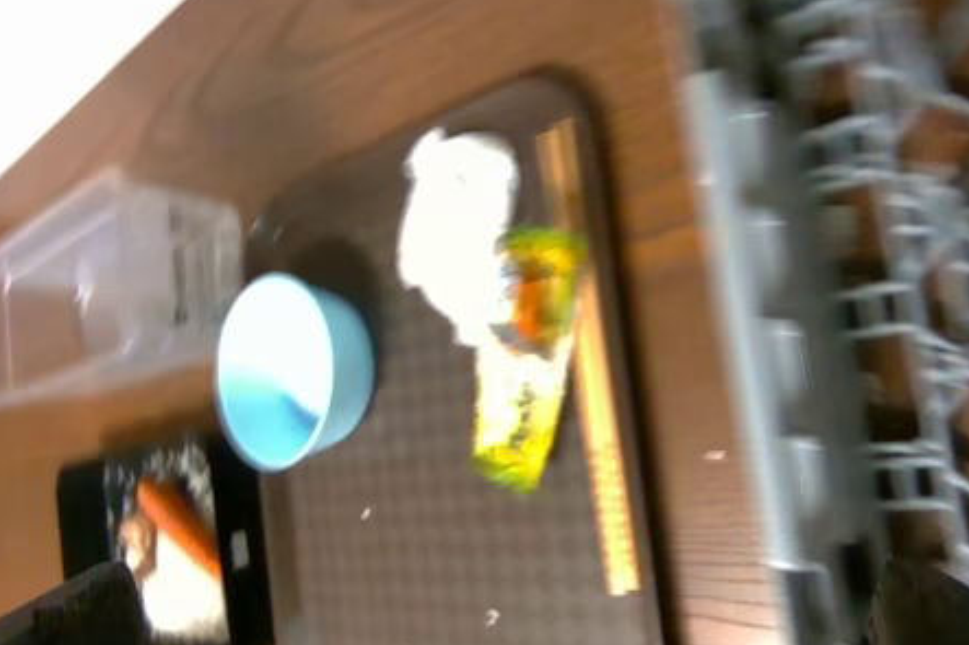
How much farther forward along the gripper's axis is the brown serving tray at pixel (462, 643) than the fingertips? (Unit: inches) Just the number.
9.3
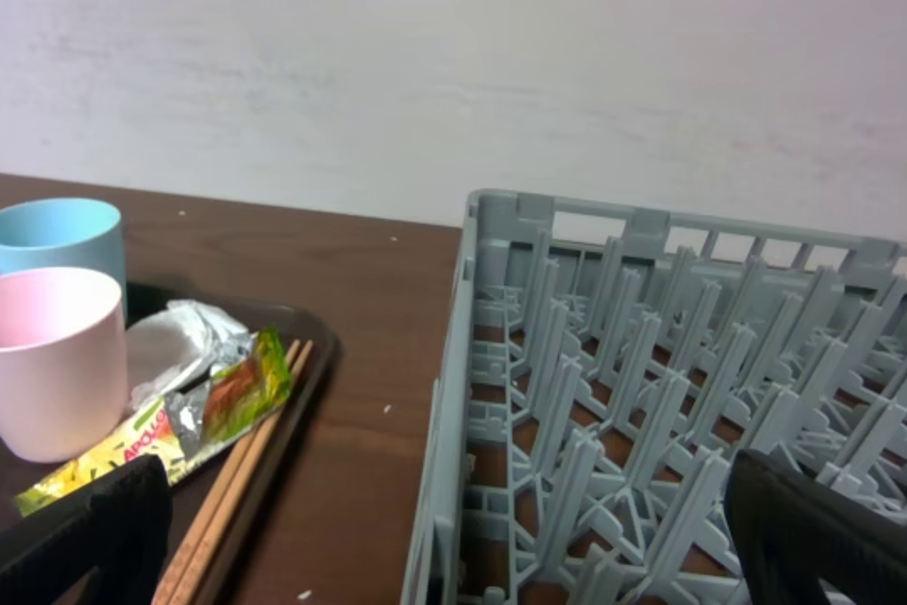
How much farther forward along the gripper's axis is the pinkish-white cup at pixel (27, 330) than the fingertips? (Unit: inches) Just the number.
7.3
